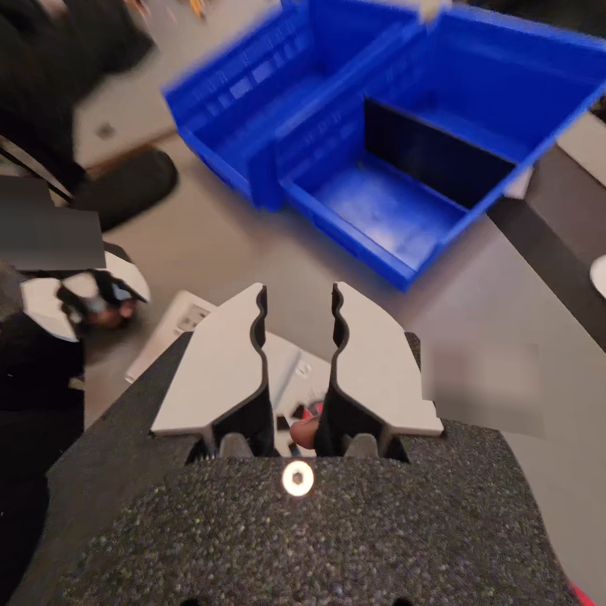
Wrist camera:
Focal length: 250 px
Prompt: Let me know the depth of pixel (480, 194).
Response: Somewhere near 28.7cm.

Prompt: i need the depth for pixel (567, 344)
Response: It's 25.4cm away.

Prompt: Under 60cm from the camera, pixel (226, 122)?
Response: Yes

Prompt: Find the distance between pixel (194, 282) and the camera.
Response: The camera is 35.9cm from pixel (194, 282).

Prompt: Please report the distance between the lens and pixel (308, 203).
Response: Close to 30.0cm.

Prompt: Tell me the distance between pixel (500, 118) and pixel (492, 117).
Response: It's about 1.0cm.

